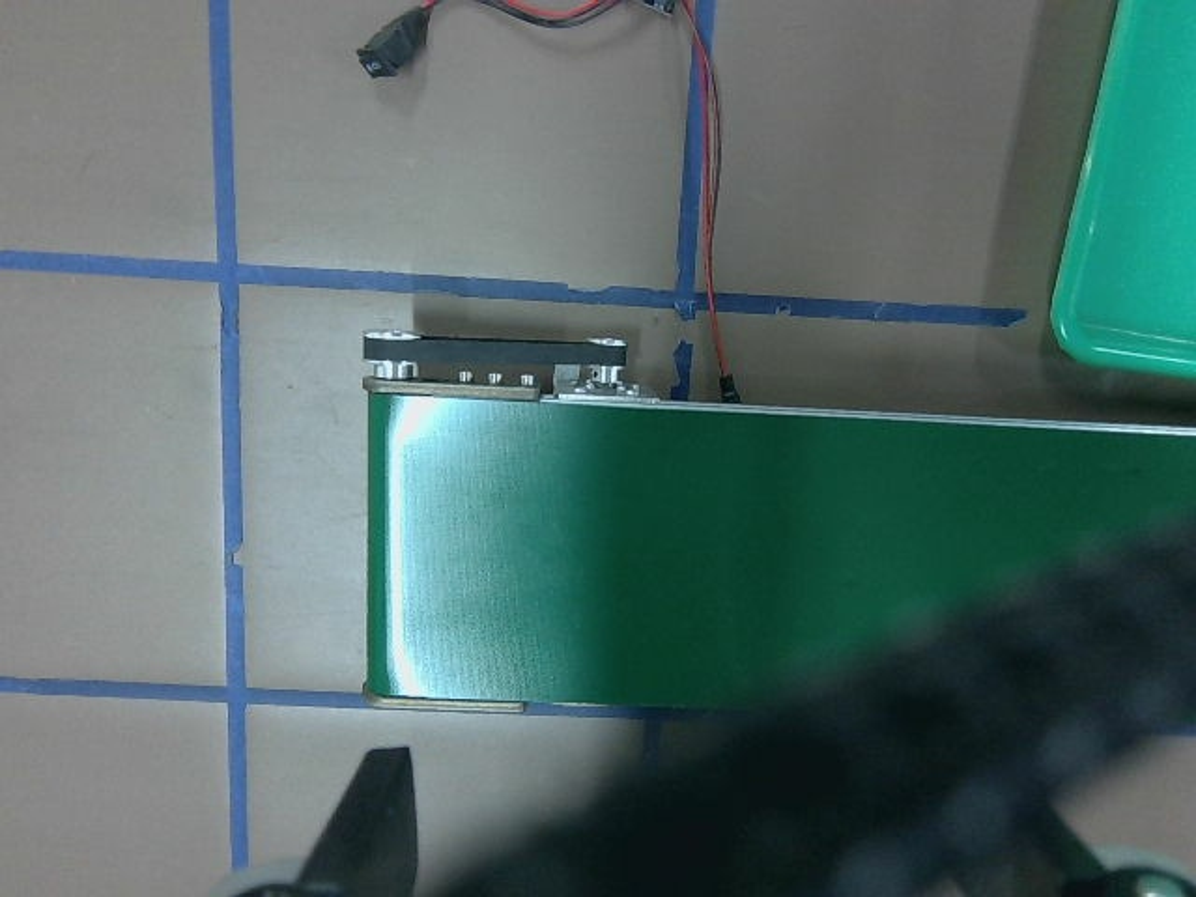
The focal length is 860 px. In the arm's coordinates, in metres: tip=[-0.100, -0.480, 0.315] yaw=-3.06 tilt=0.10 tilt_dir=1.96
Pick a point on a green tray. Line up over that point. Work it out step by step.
Green tray: at (1124, 313)
Where the gripper would land: (613, 470)
Error right in the image ≈ 0.282 m
Error up in the image ≈ 0.065 m
Image right, in the arm's axes = (cos(yaw), sin(yaw)) = (cos(-3.06), sin(-3.06)) = (-0.997, -0.082)
Image up, in the arm's axes = (-sin(yaw), cos(yaw)) = (0.082, -0.997)
Move = error right × image right + error up × image up = 0.282 × (-0.997, -0.082) + 0.065 × (0.082, -0.997) = (-0.276, -0.088) m
Goal = tip + move = (-0.100, -0.480) + (-0.276, -0.088) = (-0.376, -0.568) m
Length of the move = √((-0.276)² + (-0.088)²) = 0.290 m
Already lined up (within 0.02 m)? 0.290 ≥ 0.02, so no
